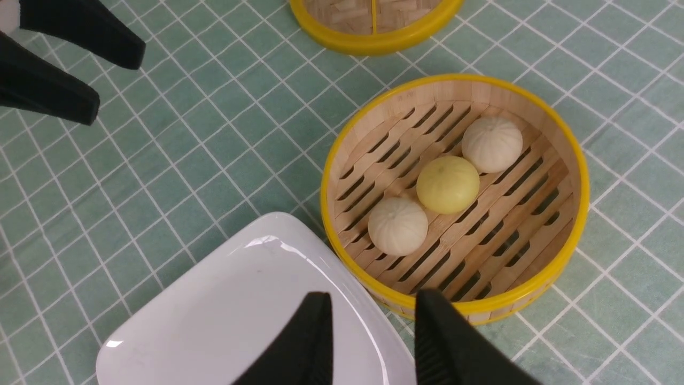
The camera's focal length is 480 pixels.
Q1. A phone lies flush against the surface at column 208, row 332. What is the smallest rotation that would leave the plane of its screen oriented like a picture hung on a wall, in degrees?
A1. 89°.

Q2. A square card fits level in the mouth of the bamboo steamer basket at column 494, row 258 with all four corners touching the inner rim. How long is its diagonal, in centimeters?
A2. 21.4 cm.

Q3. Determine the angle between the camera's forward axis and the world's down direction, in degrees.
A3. 29°.

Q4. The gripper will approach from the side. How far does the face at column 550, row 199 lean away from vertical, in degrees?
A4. 84°.

